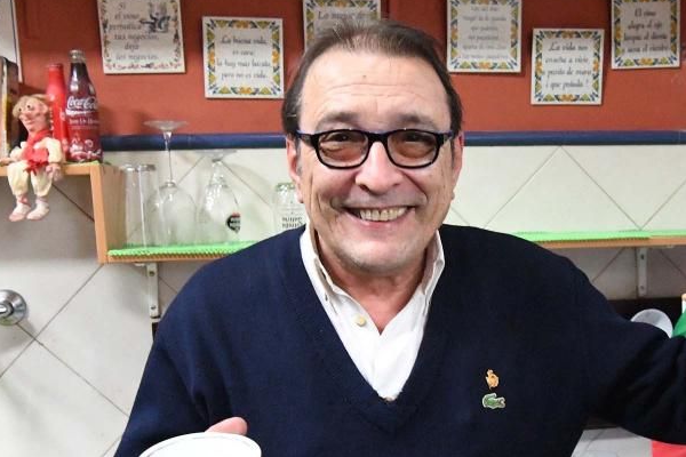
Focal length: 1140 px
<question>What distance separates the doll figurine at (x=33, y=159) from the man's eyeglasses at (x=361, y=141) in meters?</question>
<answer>Measured point to point, the doll figurine at (x=33, y=159) and the man's eyeglasses at (x=361, y=141) are 0.52 m apart.</answer>
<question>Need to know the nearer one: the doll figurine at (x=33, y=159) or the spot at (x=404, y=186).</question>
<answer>Of the two, the doll figurine at (x=33, y=159) and the spot at (x=404, y=186), the one nearest the camera is the spot at (x=404, y=186).</answer>
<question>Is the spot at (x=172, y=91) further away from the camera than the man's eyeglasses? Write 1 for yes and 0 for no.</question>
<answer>1</answer>
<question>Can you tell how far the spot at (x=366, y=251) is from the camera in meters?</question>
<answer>In this image, the depth of the spot at (x=366, y=251) is roughly 1.06 m.</answer>
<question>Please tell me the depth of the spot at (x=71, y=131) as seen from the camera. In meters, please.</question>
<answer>The distance between the lens and the spot at (x=71, y=131) is 1.39 m.</answer>
